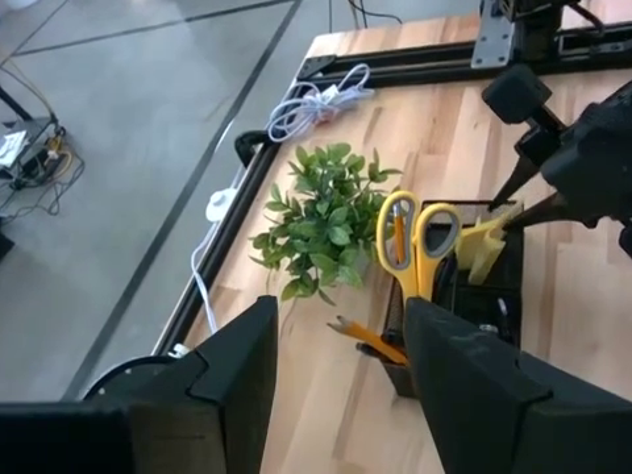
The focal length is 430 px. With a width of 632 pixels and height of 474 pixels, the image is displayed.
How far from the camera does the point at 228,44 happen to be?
9.845 feet

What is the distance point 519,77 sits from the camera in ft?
1.081

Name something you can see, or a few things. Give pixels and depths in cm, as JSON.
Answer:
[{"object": "scissors", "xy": [411, 237], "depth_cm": 36.8}]

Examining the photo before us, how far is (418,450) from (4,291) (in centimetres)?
249.3

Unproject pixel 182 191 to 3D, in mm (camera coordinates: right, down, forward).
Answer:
(-693, -234, 2189)

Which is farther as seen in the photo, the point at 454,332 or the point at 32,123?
the point at 32,123

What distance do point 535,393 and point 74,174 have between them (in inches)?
120.13

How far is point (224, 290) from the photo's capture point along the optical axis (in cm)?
57.0

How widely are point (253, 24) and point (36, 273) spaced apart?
218.3 cm

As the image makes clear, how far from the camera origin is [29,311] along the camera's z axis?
202.0cm

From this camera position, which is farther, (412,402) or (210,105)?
(210,105)

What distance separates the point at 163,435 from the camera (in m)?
0.039

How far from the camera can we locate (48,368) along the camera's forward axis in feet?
5.795

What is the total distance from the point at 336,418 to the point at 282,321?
5.23 inches

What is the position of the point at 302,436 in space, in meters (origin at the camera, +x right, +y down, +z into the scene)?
(-0.014, 0.202, 0.427)

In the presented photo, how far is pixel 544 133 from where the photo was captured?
0.339m

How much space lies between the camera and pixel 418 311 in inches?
3.77

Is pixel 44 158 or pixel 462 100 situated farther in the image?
pixel 44 158
